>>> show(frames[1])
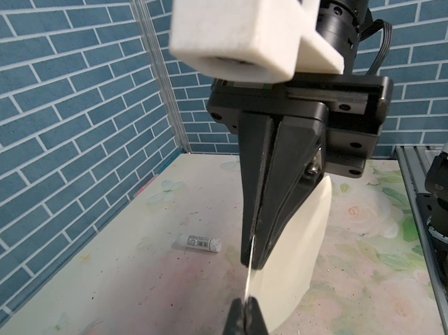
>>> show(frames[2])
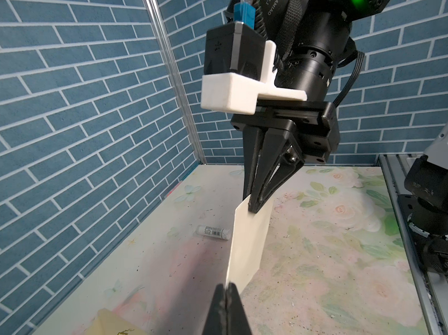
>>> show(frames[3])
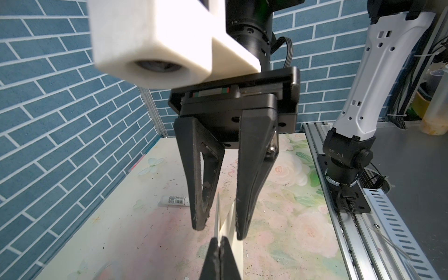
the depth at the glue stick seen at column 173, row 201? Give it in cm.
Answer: approx. 48.0 cm
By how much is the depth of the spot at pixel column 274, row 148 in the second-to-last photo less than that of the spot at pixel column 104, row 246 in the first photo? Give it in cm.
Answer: 41.5 cm
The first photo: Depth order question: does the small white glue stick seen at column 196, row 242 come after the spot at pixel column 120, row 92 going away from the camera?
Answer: no
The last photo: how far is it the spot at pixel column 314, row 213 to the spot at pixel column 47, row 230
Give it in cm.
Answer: approx. 74.0 cm
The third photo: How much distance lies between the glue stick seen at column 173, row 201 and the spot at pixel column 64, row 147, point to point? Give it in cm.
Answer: approx. 37.4 cm
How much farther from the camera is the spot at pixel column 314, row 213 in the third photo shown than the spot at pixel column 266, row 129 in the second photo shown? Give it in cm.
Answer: 20.4 cm
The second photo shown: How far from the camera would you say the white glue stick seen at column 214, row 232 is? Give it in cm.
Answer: approx. 50.0 cm
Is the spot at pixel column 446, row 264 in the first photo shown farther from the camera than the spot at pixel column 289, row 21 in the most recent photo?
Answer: no
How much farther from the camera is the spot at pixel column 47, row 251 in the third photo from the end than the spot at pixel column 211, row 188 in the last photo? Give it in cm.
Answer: 42.9 cm
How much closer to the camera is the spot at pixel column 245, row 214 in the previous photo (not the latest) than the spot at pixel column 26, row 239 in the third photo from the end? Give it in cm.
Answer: 35.1 cm
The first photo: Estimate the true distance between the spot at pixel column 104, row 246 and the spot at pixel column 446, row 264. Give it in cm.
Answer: approx. 68.5 cm
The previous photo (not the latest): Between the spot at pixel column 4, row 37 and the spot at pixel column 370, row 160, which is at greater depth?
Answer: the spot at pixel column 370, row 160
